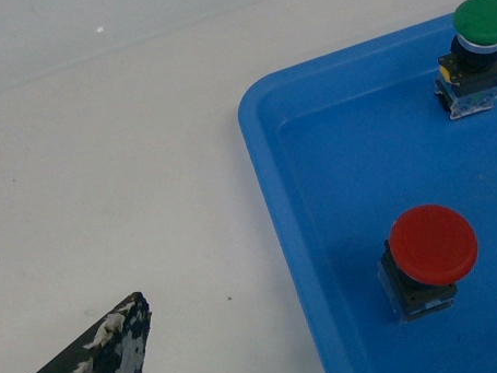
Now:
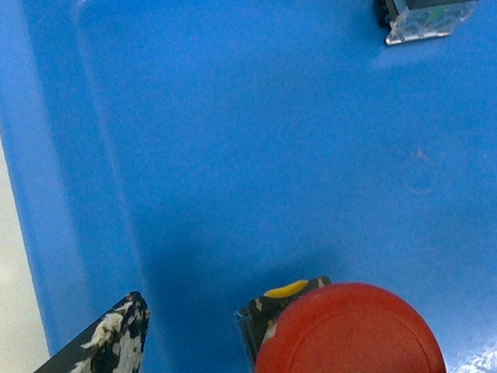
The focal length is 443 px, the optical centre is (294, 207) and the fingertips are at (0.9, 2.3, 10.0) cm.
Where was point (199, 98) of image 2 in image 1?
[346, 164]
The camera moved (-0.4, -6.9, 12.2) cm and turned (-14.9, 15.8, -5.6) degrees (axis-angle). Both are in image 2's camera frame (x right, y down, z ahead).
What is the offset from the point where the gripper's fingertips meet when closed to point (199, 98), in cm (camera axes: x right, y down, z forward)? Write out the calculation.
Same point in image 1: (346, 164)
Lens distortion: small
Corrected for the turn = (346, 164) rotated by (14.9, -15.8, 5.6) degrees = (232, 40)
Parallax in y = 40 - 98 = -58 px
Pixels from centre = 40 - 207 = -167 px
Depth = (focal length * move down - pixels from centre * move ahead) / parallax = (443 * (-6.9) - (-167) * 12.2) / (-58) = (-3056.7 - (-2037.4)) / (-58) = -1019.3 / (-58) = 17.6 cm
Right of the camera = (x - centre x) * depth / focal length = (199 - 294) * 17.6 / 443 = -3.8 cm
Down from the camera = (y - centre y) * depth / focal length = (98 - 207) * 17.6 / 443 = -4.3 cm
Offset = (right, down, depth) - fingertips = (-3.8, -4.3, 17.6) - (0.9, 2.3, 10.0) = (-4.7, -6.6, 7.6) cm
Would the fingertips close on that exact spot? no
